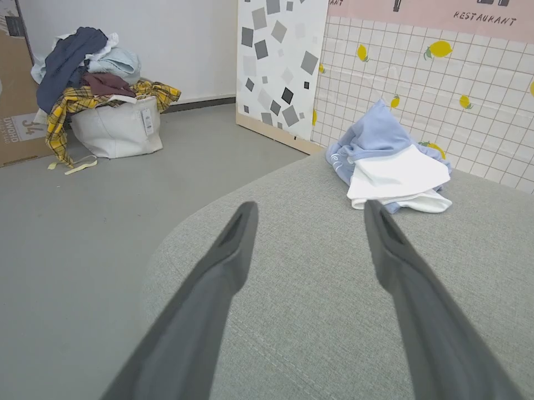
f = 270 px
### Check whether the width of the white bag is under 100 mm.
no

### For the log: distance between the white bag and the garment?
1139 mm

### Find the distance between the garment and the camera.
361 mm

